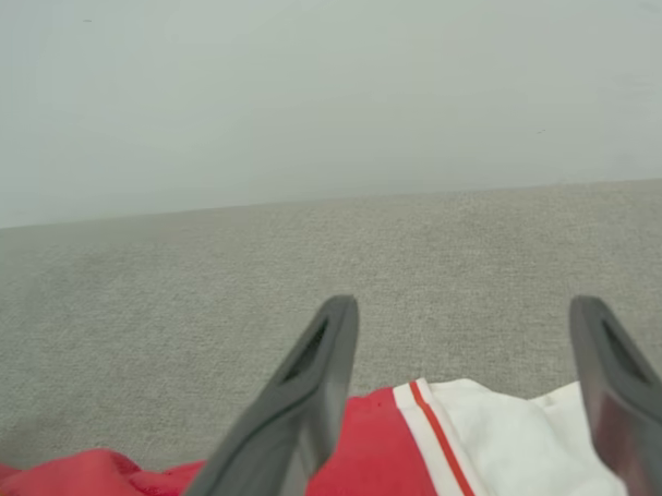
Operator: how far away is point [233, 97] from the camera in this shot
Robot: roughly 66.1 centimeters
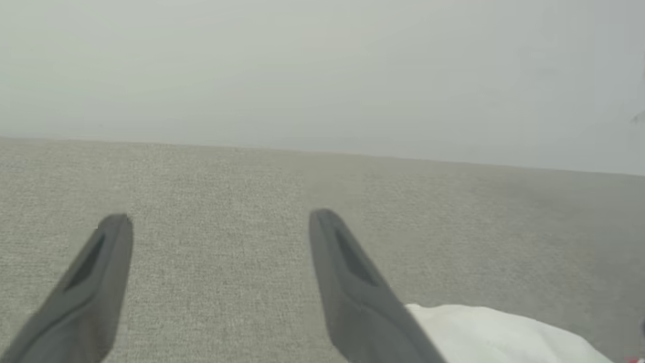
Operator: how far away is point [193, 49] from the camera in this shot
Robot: roughly 56.3 centimeters
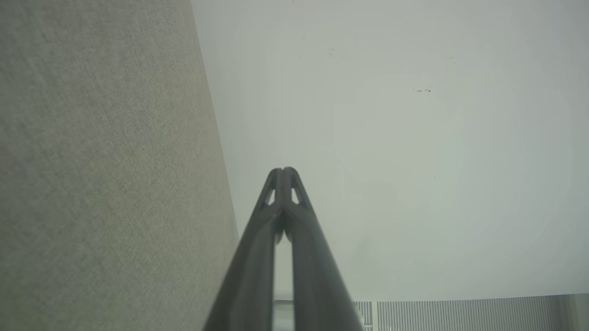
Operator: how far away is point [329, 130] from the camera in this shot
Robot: roughly 65.8 centimeters
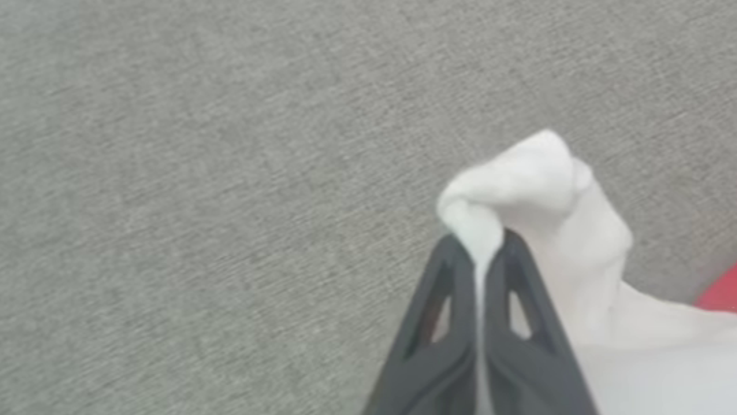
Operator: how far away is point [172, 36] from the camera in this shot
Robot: roughly 26.5 centimeters
